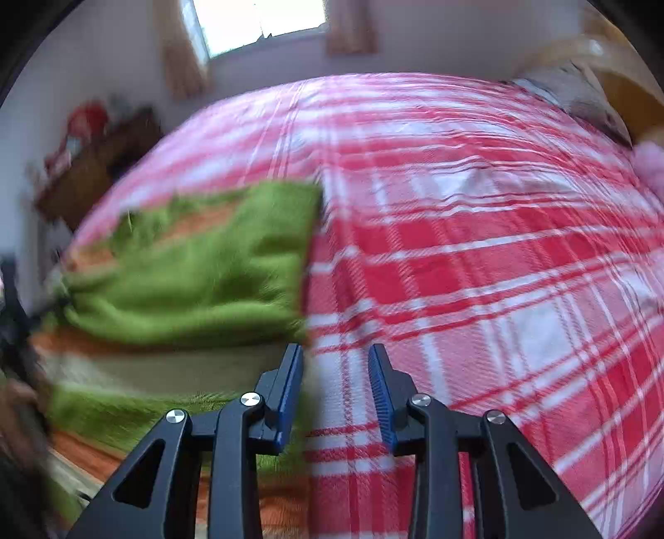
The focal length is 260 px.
How far is it from pixel (398,399) over to pixel (404,163) in inches?
10.2
How far is it from pixel (307,424) over to pixel (412,361) in inches?
2.5
How far is it from pixel (149,154) over to pixel (294,352) in inches?
33.1
Which has more distance from the camera: pixel (149,154) or pixel (398,399)?
pixel (149,154)
